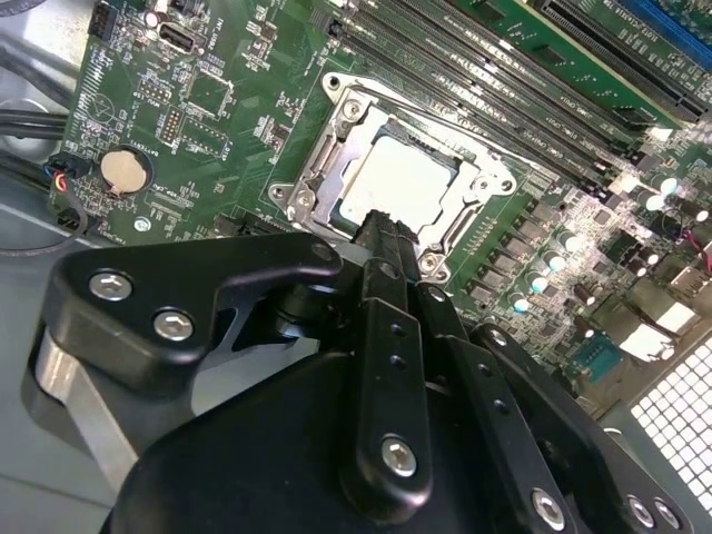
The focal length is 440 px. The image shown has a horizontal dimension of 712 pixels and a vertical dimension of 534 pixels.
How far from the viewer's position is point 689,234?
204 mm

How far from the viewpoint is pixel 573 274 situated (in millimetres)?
235

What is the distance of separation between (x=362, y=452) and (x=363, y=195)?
0.155 meters

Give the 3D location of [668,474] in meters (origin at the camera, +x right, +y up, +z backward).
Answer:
(0.145, -0.096, -0.201)

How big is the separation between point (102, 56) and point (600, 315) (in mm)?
273

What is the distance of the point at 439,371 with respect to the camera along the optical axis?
0.098m

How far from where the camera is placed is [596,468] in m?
0.084

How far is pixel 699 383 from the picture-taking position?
0.674 feet

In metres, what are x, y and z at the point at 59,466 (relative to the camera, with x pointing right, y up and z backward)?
(-0.086, -0.059, -0.128)

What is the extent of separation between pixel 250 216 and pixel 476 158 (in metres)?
0.110

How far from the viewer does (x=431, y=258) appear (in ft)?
0.725

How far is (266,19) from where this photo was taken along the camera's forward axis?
177 millimetres

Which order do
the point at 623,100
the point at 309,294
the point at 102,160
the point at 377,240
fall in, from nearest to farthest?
the point at 309,294
the point at 377,240
the point at 623,100
the point at 102,160

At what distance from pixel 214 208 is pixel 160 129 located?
0.138 feet

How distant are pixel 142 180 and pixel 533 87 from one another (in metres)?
0.178

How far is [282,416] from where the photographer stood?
2.70 inches

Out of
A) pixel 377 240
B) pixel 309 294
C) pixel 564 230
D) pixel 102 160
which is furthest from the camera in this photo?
pixel 564 230

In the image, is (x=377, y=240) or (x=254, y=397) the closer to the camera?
(x=254, y=397)

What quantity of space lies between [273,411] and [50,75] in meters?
0.211

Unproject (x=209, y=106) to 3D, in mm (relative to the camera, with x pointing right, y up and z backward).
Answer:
(-63, 69, -192)

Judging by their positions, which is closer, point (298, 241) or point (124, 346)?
point (124, 346)

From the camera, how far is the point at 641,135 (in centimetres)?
19.3

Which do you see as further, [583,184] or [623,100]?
[583,184]
